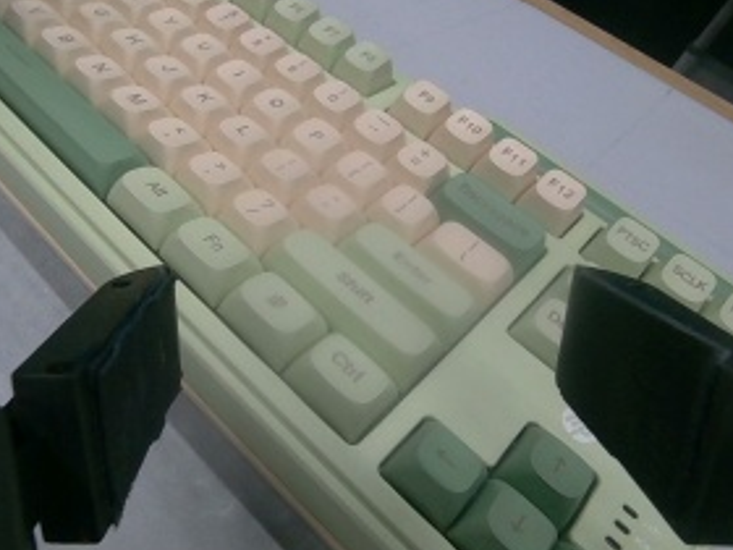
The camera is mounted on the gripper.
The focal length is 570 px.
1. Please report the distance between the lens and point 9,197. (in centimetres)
16.4 cm
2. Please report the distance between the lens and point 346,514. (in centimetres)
11.9 cm
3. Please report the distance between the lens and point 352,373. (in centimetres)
13.0 cm
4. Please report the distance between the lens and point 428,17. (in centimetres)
35.4 cm
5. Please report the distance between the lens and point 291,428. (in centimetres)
12.5 cm
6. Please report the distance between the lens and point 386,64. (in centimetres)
21.3 cm
